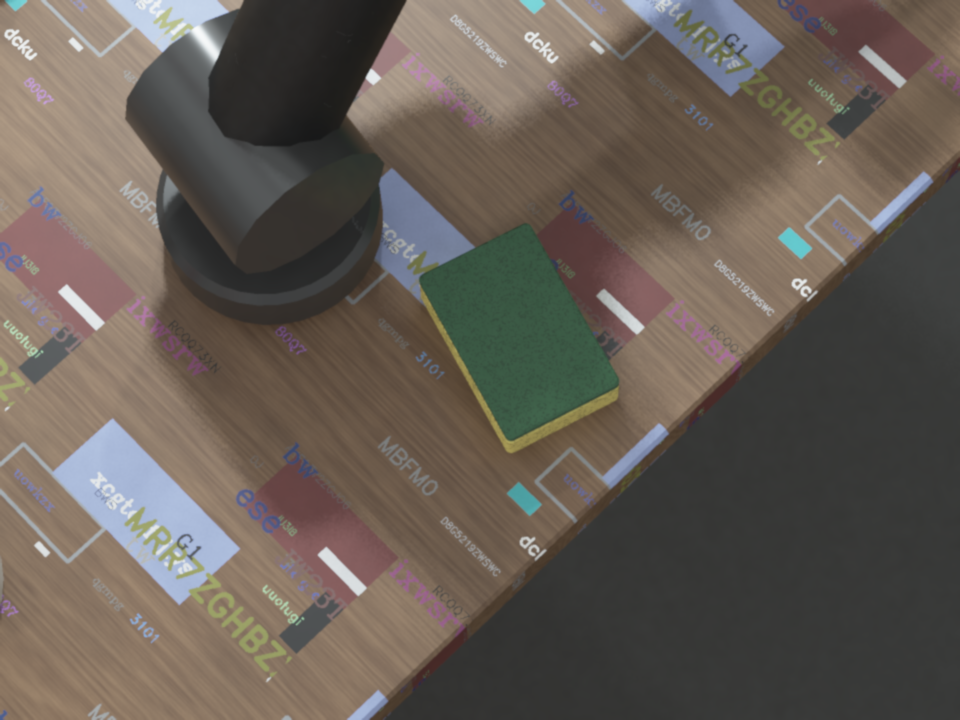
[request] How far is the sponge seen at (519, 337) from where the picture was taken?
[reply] The depth is 1.28 meters.
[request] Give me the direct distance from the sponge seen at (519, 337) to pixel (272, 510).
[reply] Straight line: 0.14 meters.
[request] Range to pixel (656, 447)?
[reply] Around 1.30 meters.
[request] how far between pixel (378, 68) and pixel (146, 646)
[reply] It's about 0.30 meters.
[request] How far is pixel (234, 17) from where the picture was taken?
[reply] 1.22 meters from the camera.
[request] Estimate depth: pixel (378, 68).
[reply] Looks like 1.36 meters.
